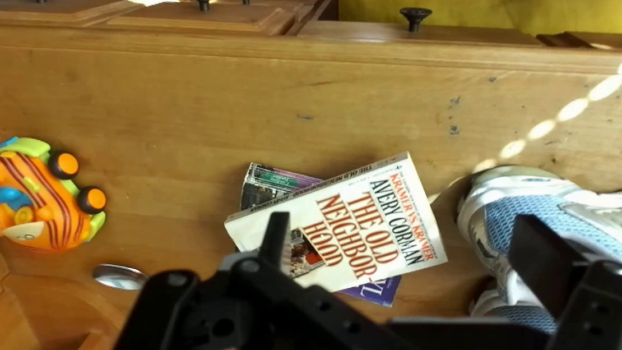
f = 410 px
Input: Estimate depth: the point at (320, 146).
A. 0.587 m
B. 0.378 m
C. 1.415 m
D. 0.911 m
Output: B
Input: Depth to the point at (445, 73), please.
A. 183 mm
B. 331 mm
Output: B
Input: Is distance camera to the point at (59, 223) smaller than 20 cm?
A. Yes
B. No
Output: B
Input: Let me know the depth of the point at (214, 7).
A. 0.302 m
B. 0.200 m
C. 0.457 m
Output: C
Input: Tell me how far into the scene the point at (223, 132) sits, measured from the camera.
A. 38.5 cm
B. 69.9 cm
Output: A
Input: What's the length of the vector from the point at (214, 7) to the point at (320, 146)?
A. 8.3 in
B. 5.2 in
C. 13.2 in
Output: A
